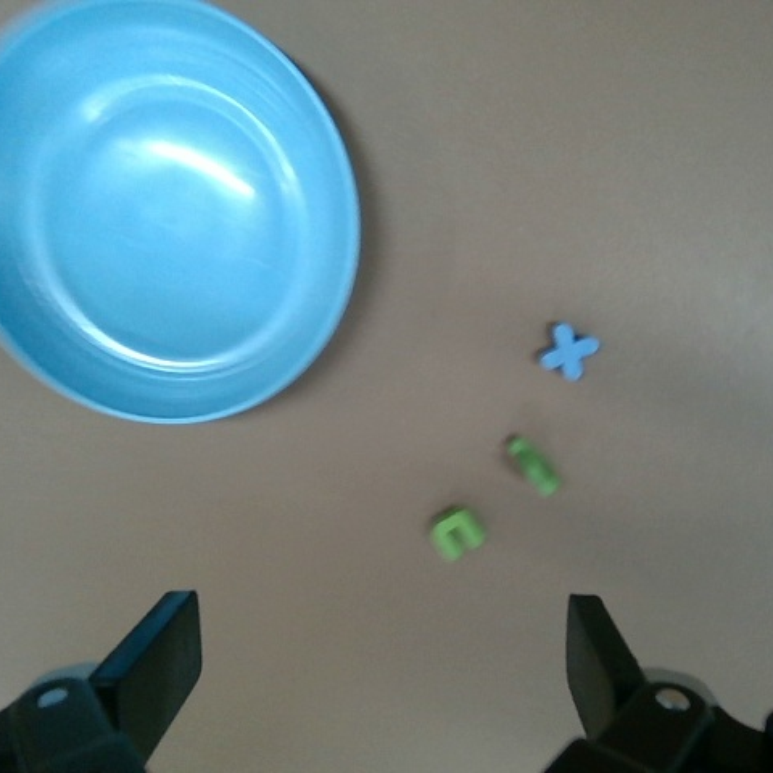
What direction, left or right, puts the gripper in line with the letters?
right
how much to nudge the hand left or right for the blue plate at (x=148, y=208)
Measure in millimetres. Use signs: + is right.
-127
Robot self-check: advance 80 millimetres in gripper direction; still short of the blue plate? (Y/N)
Y
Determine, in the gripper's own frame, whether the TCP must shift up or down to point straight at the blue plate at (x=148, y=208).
up
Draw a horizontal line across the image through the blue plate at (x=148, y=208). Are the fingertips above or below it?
below
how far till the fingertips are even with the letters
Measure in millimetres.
190
